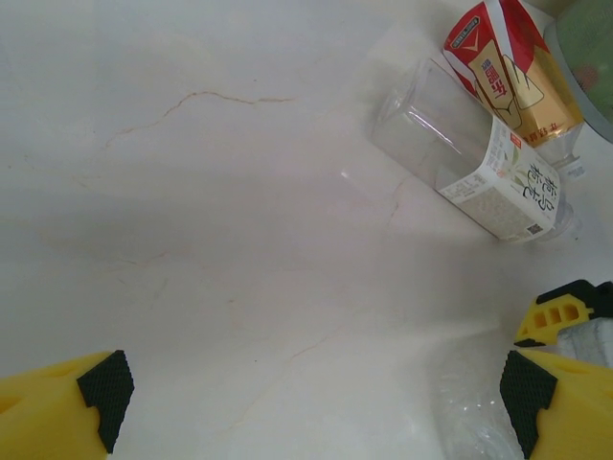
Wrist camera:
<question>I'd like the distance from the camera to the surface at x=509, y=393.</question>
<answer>Around 8.9 cm</answer>
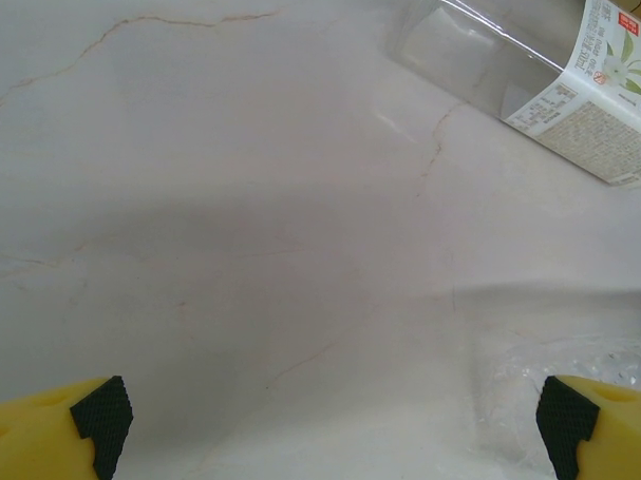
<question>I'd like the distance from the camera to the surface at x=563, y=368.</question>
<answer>Around 19.2 cm</answer>
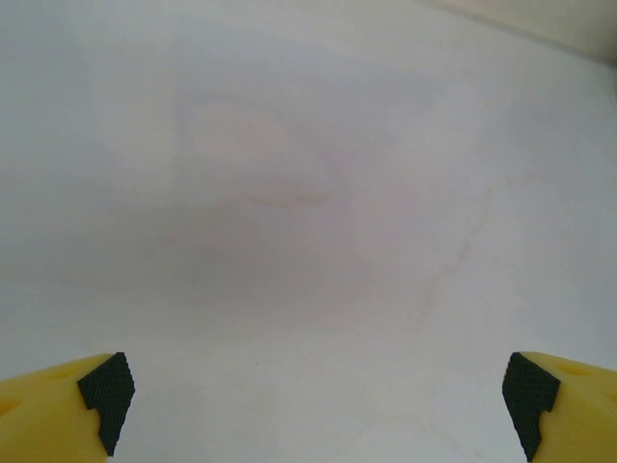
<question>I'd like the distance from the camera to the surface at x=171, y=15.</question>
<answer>Around 30.6 cm</answer>
